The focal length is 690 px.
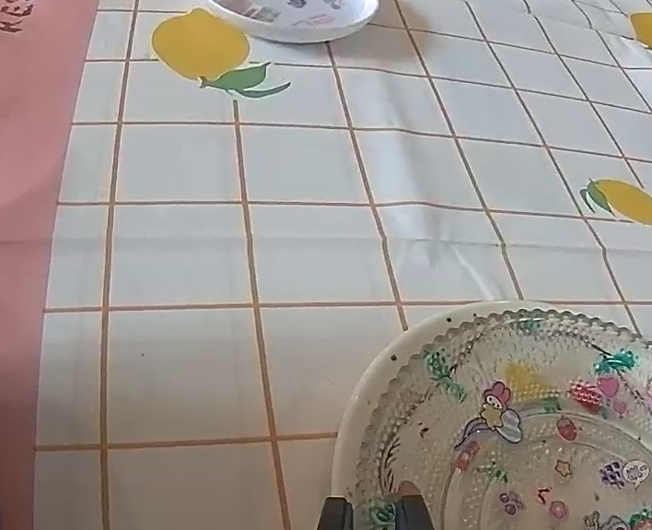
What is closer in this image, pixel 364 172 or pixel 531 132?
pixel 364 172

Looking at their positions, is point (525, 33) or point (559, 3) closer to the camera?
point (525, 33)

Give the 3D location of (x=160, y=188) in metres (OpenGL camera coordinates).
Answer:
(-0.061, 0.029, -0.247)

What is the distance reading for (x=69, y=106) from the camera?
27.0cm

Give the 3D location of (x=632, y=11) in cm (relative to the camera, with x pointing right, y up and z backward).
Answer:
(23.1, 20.4, -47.2)

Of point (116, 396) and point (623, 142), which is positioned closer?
point (116, 396)

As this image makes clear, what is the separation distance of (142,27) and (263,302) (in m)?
0.18

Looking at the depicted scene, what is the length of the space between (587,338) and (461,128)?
0.14 meters

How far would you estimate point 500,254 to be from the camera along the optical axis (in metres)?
0.26

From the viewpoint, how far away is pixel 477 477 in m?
0.18

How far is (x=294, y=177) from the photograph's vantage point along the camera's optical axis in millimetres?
263

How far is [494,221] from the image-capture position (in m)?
0.27

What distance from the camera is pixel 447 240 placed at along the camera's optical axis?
25.6cm

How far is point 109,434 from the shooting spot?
182 millimetres

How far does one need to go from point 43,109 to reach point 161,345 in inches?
5.07

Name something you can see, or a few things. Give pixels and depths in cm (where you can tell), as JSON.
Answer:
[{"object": "white plate", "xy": [356, 408]}, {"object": "glass plate", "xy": [573, 454]}, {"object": "checked desk", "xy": [287, 215], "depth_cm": 25.0}]

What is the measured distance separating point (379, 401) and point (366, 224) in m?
0.09

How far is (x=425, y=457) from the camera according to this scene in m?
0.18
